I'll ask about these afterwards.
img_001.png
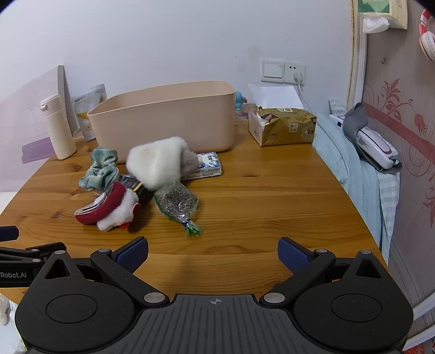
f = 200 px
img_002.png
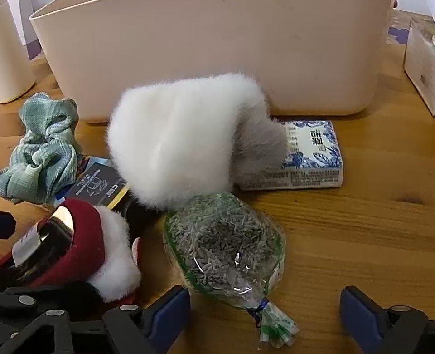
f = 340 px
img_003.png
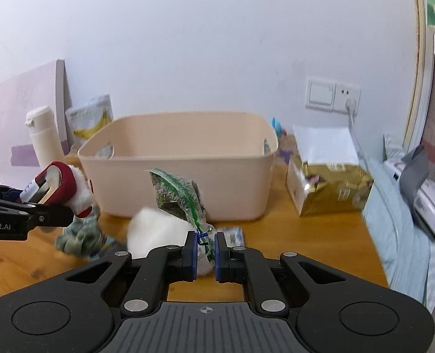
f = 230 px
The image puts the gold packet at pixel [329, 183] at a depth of 32 centimetres.
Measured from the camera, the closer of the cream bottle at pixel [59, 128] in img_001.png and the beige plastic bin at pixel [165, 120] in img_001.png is the beige plastic bin.
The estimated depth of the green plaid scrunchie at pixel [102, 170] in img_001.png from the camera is 27 centimetres.
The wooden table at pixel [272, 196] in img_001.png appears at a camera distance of 28 centimetres.
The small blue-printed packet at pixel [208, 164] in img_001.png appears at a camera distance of 32 centimetres.
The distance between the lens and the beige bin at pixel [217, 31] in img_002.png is 20 centimetres.
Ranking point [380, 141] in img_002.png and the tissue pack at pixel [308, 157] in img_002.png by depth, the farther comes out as point [380, 141] in img_002.png.
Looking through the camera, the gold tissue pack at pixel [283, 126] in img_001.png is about 38 centimetres away.
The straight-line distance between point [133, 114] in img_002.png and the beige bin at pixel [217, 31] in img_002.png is 8 centimetres.
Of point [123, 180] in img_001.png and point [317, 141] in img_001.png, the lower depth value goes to point [123, 180] in img_001.png.
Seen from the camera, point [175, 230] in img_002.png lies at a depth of 15 centimetres.
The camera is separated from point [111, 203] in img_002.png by 18 centimetres.
